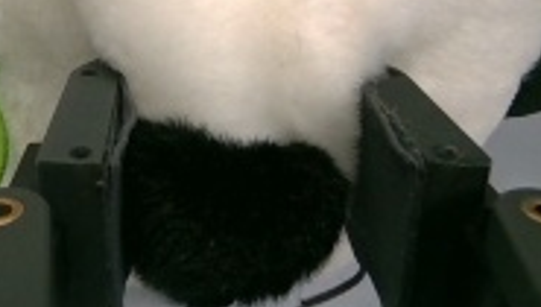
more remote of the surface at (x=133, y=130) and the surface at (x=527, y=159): The surface at (x=527, y=159)
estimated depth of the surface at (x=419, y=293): 8.0 cm
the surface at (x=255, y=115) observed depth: 10.0 cm
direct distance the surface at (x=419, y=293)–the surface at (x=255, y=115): 3.6 cm
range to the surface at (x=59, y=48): 9.2 cm
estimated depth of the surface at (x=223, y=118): 9.9 cm
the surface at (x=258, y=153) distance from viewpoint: 10.2 cm
